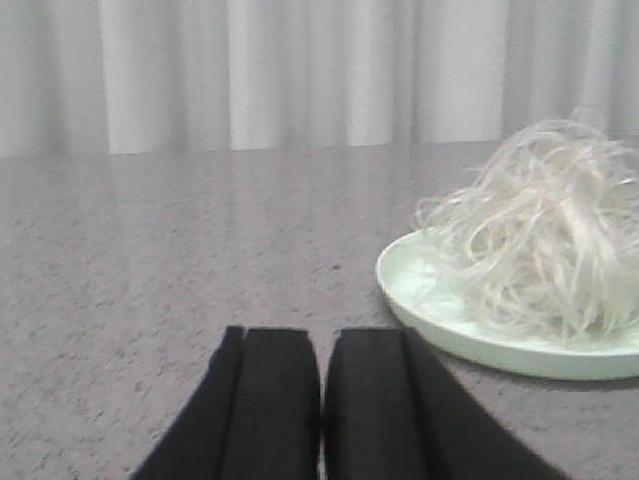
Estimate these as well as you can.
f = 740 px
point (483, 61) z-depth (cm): 80.2
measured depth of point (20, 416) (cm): 33.0
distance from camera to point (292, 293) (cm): 44.8
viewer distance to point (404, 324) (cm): 39.6
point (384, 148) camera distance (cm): 80.3
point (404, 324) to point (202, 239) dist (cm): 19.8
